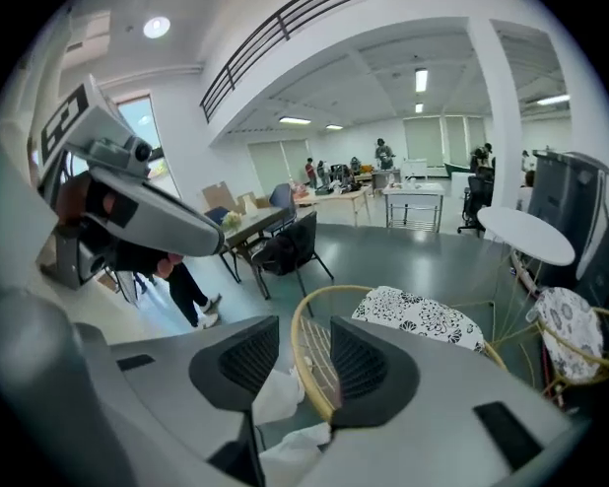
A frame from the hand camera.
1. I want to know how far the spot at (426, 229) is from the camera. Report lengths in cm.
Roughly 165.6 centimetres
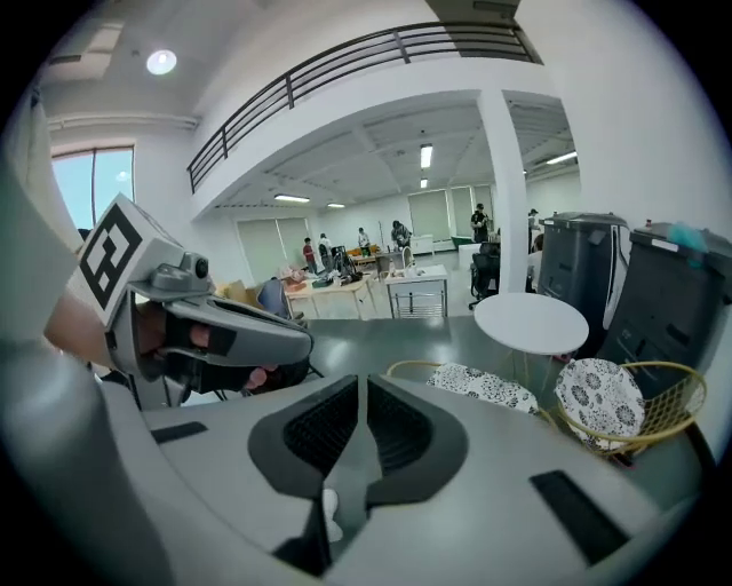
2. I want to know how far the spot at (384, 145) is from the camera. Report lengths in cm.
Roughly 253.2 centimetres
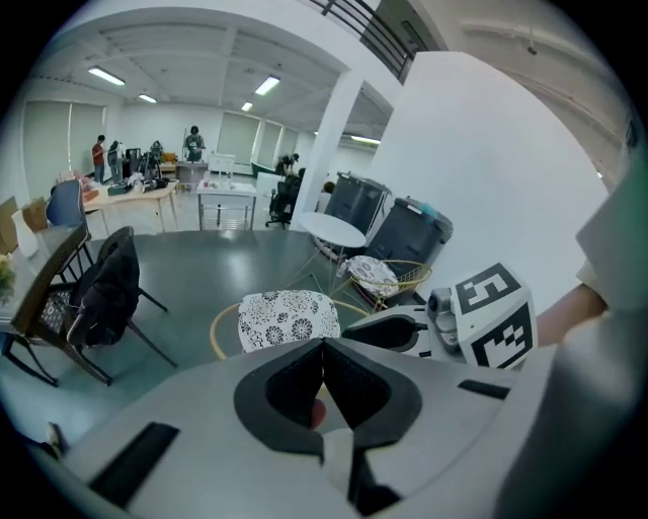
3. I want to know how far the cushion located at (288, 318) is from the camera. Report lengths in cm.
Roughly 60.4 centimetres
